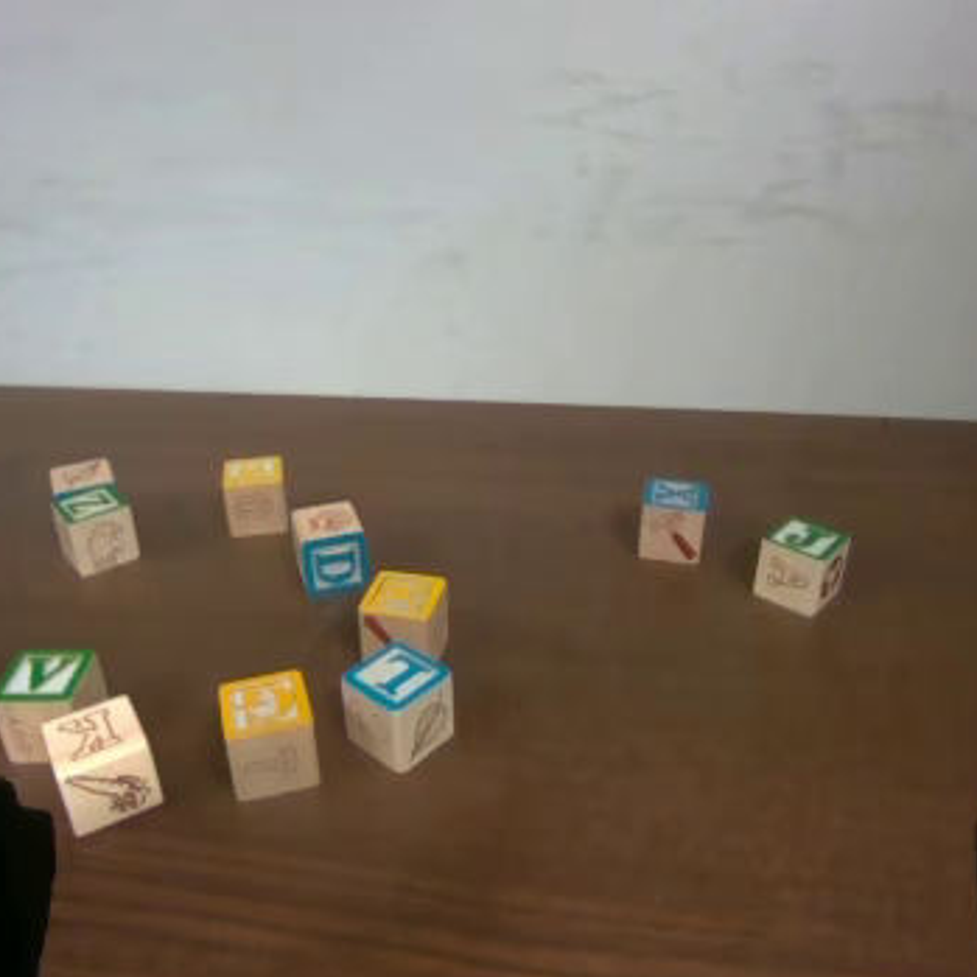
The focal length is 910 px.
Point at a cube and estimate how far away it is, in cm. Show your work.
Pixel: (267, 712)
Edges: (258, 679), (281, 794)
Size in pixels = √((281 − 258)² + (794 − 679)²) = 117 px
Actual size ≈ 4.1 cm
Depth = focal length × actual size ÷ size in pixels = 910 × 4.1 ÷ 117 = 31.9 cm
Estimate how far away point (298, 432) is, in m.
0.597
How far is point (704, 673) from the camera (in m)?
0.378
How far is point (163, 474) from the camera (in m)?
0.547
